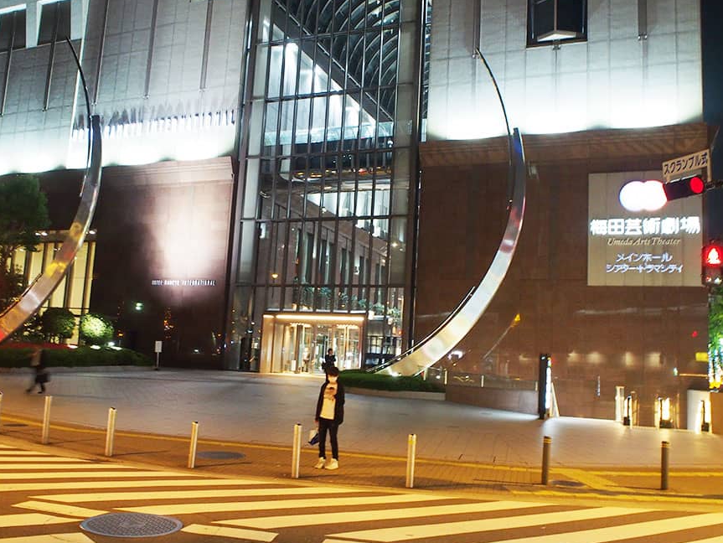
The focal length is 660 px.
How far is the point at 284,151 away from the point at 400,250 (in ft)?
35.0

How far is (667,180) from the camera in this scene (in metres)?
14.3

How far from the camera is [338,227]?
40.9 metres

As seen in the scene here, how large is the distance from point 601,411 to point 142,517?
90.1 feet

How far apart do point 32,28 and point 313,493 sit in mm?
50763

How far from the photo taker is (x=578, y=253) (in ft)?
110

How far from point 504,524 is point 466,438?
27.5ft

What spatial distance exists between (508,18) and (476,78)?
3.82 metres

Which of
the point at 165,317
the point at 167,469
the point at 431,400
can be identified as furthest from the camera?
the point at 165,317

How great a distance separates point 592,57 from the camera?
115 feet

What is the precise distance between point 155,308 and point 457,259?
64.5 ft

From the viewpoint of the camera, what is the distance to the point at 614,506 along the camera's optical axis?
9.97m

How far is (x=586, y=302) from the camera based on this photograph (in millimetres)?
32963

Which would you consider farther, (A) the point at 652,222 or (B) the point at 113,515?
(A) the point at 652,222

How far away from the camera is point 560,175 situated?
114 feet

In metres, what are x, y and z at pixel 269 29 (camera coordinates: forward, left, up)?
(44.07, 6.16, 16.13)

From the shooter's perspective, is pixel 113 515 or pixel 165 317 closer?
pixel 113 515

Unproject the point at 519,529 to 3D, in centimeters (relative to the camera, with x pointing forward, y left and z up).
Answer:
(804, -192, -314)

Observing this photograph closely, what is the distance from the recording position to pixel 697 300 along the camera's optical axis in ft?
104

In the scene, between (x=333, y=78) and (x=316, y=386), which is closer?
(x=316, y=386)

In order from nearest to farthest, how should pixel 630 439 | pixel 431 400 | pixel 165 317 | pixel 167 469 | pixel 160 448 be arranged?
pixel 167 469 → pixel 160 448 → pixel 630 439 → pixel 431 400 → pixel 165 317

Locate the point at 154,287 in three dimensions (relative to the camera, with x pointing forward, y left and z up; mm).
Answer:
(42358, 13384, -1058)

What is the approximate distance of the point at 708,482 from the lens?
12399 millimetres
